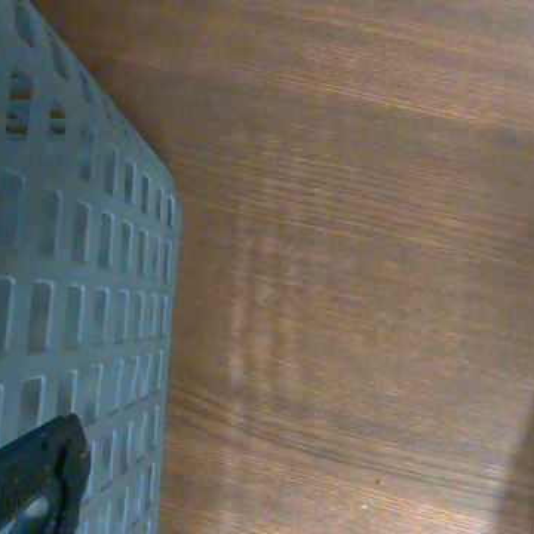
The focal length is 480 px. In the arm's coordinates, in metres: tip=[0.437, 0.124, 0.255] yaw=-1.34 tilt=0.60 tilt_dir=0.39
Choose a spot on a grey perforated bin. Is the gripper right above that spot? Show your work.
Grey perforated bin: at (21, 288)
Where the gripper would land: (365, 362)
Offset right in the image ≈ -0.115 m
Offset up in the image ≈ 0.035 m
Image right, in the arm's axes = (cos(yaw), sin(yaw)) = (cos(-1.34), sin(-1.34)) = (0.229, -0.973)
Image up, in the arm's axes = (-sin(yaw), cos(yaw)) = (0.973, 0.229)
Move = offset right * image right + offset up * image up = -0.115 * (0.229, -0.973) + 0.035 * (0.973, 0.229) = (0.008, 0.120) m
Goal = tip + move = (0.437, 0.124) + (0.008, 0.120) = (0.445, 0.244) m
Distance to move = sqrt(0.008^2 + 0.120^2) = 0.120 m
Lined up (within 0.02 m)? 0.120 >= 0.02, so no
